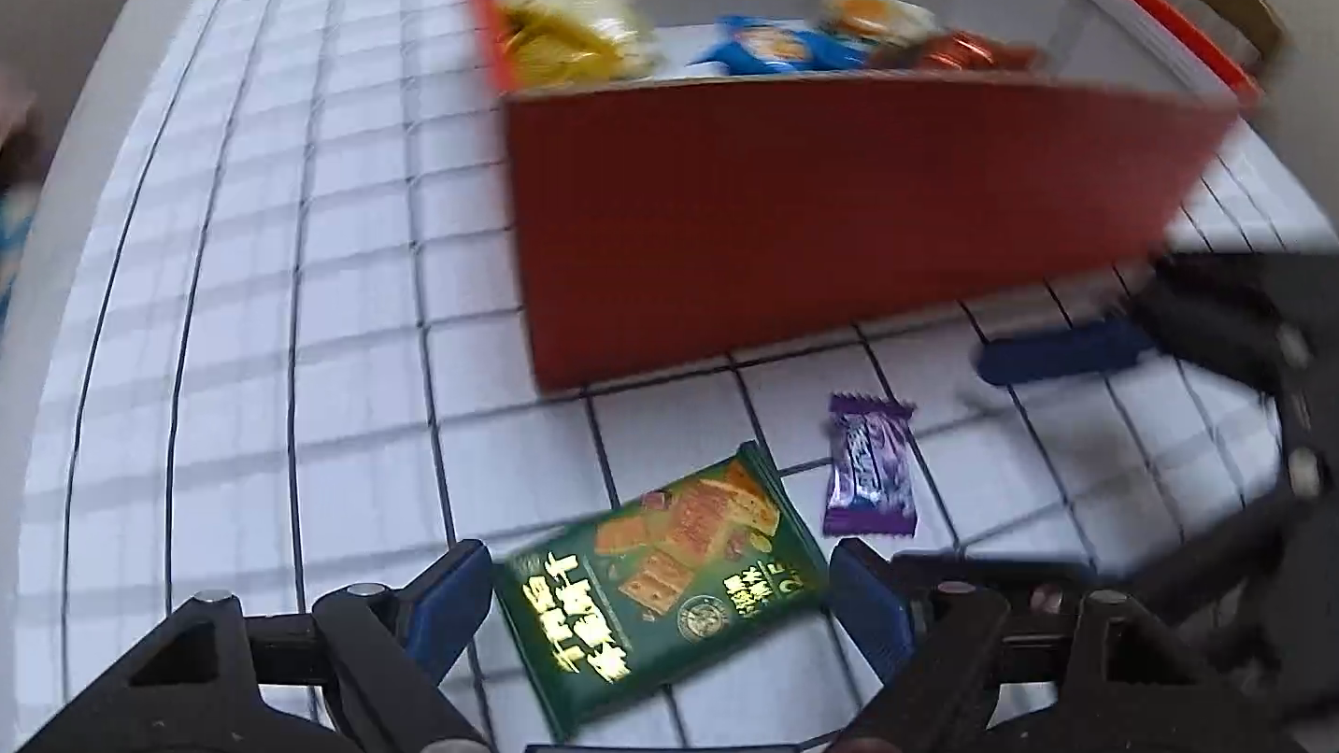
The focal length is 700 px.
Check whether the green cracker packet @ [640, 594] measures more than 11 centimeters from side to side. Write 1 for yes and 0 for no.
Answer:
0
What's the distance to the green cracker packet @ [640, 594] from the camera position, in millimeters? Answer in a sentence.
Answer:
The range from the camera to the green cracker packet @ [640, 594] is 168 millimeters.
